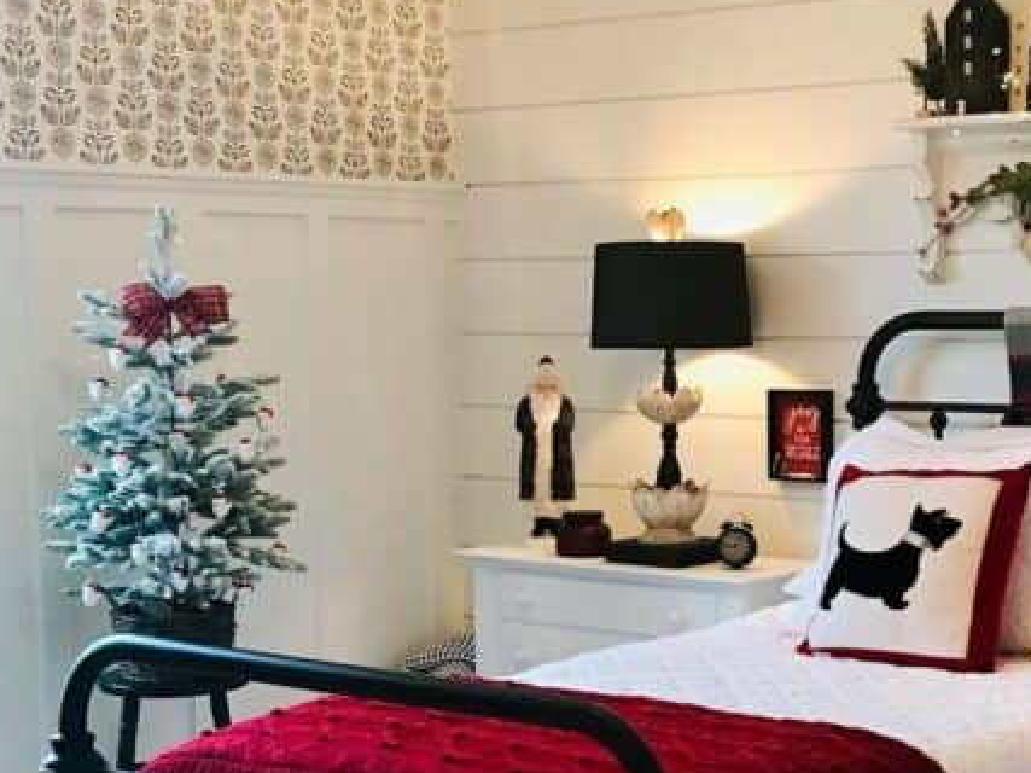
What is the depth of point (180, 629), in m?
4.012
